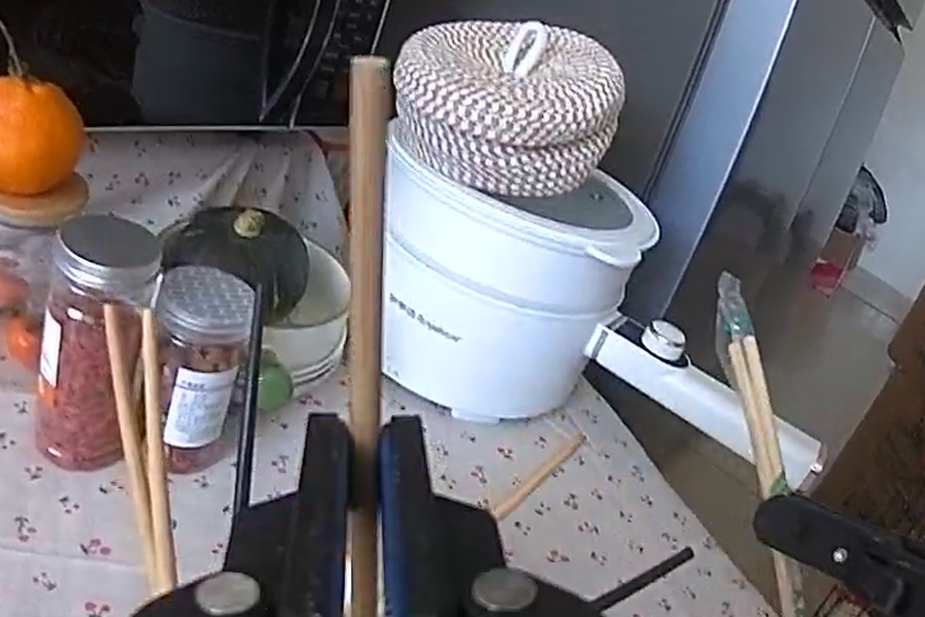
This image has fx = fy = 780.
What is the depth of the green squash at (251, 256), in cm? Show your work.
Physical size ≈ 9.5 cm
Endpoints: (183, 222), (307, 285)
Apparent size = √((307 - 183)² + (285 - 222)²) = 139 px
Depth = focal length · physical size / apparent size = 780 · 9.5 / 139 = 53.3 cm
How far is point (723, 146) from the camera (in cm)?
63.6
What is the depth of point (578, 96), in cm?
49.0
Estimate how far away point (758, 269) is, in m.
0.886
